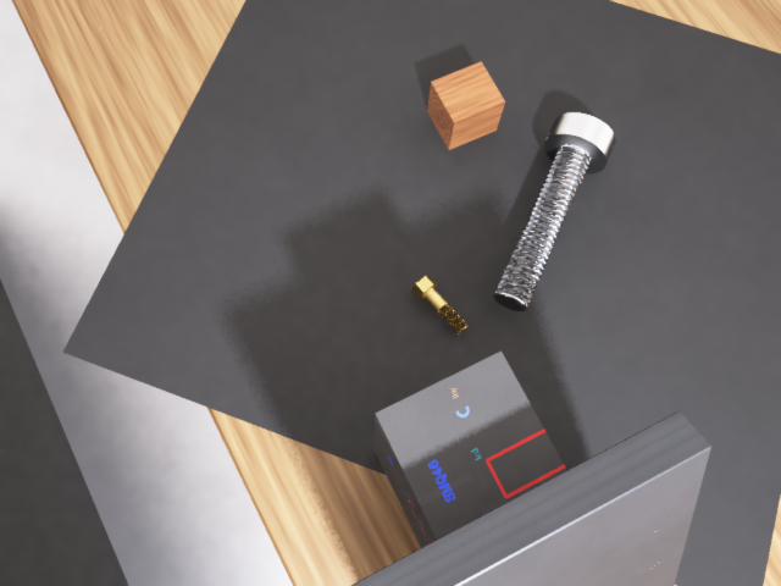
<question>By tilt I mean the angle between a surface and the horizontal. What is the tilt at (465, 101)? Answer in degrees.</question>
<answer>0 deg</answer>
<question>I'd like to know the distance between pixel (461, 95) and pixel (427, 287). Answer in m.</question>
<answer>0.114 m</answer>
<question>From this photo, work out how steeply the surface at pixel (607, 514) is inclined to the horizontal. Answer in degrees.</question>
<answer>62 deg</answer>
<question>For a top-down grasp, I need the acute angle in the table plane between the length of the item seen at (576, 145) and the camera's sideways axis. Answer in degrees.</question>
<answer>65 deg</answer>
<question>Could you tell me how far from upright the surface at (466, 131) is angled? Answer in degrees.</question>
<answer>0 deg</answer>
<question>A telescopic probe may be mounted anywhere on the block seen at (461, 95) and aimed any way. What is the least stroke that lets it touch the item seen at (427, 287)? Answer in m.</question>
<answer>0.085 m</answer>
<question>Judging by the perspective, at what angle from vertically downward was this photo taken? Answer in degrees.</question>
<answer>18 deg</answer>
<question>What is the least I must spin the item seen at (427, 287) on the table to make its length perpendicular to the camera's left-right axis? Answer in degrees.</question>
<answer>45 deg</answer>
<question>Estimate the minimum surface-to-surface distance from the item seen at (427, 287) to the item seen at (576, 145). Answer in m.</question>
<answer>0.020 m</answer>
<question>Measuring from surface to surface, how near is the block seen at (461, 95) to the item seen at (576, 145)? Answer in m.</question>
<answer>0.030 m</answer>
